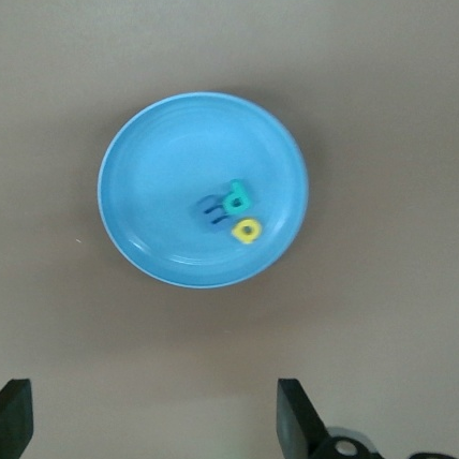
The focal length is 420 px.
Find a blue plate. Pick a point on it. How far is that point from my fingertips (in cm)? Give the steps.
Where the fingertips would meet: at (156, 388), depth ≈ 16.4 cm
Blue plate: at (204, 178), depth ≈ 40.6 cm
Ahead = object depth − fingertip depth = 40.6 − 16.4 = 24.2 cm
Right of the fingertips ≈ 3.2 cm
Down from the fingertips ≈ -11.3 cm
Distance = √(ahead² + right² + down²) = √(24.2² + 3.2² + (-11.3)²) = 26.9 cm
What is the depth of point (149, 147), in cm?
39.2
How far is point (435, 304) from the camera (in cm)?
47.0
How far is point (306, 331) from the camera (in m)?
0.488
